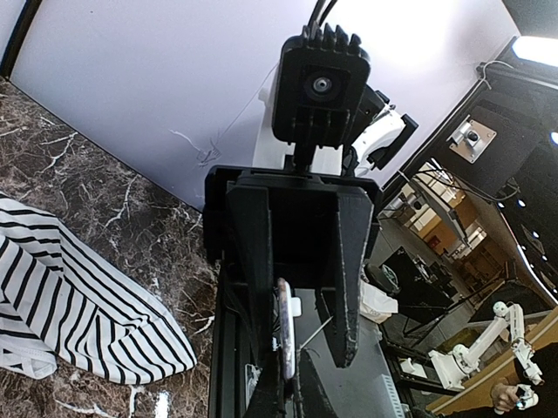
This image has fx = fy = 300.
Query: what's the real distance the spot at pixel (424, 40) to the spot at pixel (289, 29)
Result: I get 31.8 cm.
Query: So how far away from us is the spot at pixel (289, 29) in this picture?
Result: Estimated at 54.6 cm.
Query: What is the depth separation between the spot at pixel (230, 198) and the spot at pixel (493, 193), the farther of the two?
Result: By about 42.9 cm.
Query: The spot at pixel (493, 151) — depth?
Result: 59.3 cm.
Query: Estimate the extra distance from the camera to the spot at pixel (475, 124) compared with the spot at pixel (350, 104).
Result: 53.5 cm behind.
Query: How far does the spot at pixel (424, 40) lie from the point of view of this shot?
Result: 56.3 cm from the camera.
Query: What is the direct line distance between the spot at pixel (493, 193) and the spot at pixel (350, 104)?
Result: Approximately 65.0 cm.
